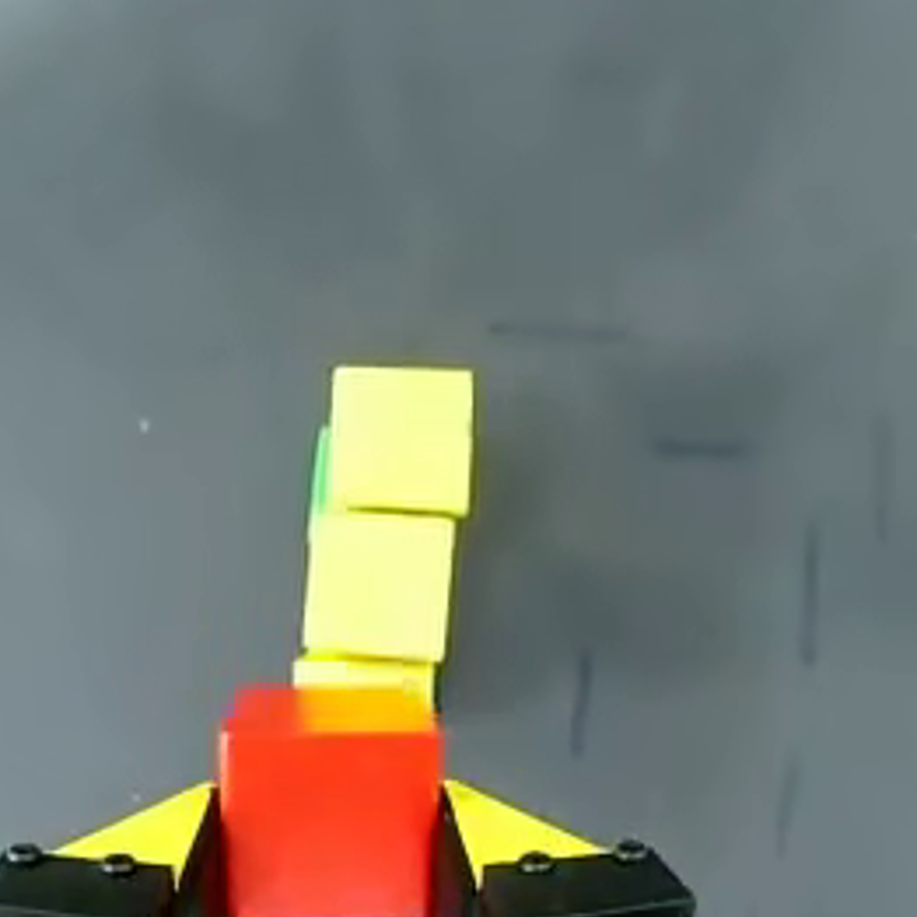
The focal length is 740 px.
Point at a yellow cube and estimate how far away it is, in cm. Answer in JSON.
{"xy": [376, 603], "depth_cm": 15.6}
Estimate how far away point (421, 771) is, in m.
0.094
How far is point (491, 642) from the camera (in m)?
0.239
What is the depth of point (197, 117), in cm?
26.2
